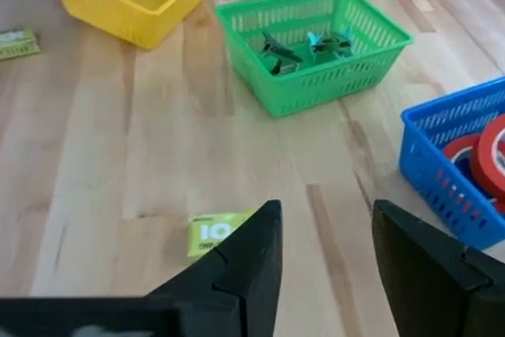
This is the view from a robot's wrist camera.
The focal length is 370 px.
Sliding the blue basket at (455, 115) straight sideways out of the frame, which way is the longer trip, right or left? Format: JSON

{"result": "left"}

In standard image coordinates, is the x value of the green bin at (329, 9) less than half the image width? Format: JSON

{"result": "no"}

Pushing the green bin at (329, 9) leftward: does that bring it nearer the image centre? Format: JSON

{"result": "yes"}

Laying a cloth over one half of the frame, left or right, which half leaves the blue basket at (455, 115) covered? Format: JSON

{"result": "right"}

